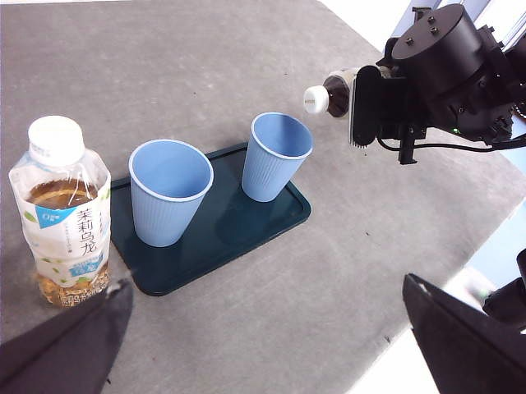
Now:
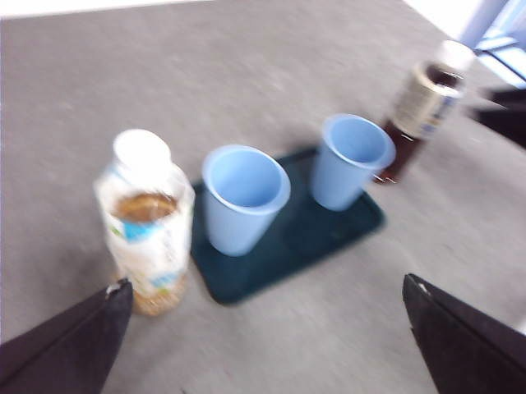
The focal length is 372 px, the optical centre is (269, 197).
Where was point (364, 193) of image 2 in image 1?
[291, 185]
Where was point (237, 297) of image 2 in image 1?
[163, 285]
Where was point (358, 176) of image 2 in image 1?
[284, 168]
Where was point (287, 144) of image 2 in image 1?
[217, 141]
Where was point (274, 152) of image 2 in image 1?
[203, 147]
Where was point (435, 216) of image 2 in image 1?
[355, 206]
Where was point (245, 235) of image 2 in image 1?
[171, 224]
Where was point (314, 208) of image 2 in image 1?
[243, 201]
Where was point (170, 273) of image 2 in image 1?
[89, 260]
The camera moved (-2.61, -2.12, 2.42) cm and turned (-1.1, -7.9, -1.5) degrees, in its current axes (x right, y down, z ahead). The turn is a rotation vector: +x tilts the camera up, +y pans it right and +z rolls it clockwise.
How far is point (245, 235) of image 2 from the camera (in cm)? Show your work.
Match in image 1: (171, 224)
Lens distortion: small
Corrected for the turn = (171, 224) rotated by (1.1, 7.9, 1.5) degrees = (224, 214)
Parallax in x = 224 - 245 = -21 px
Pixels from centre = 224 - 269 = -45 px
Depth = (focal length * move right - pixels from centre * move ahead) / parallax = (372 * (-2.61) - (-45) * 2.42) / (-21) = (-970.92 - (-108.9)) / (-21) = -862.02 / (-21) = 41.0 cm
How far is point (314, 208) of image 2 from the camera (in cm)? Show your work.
Match in image 1: (243, 201)
Lens distortion: small
Corrected for the turn = (243, 201) rotated by (1.1, 7.9, 1.5) degrees = (294, 194)
Parallax in x = 294 - 314 = -20 px
Pixels from centre = 294 - 269 = 25 px
Depth = (focal length * move right - pixels from centre * move ahead) / parallax = (372 * (-2.61) - 25 * 2.42) / (-20) = (-970.92 - 60.5) / (-20) = -1031.42 / (-20) = 51.6 cm
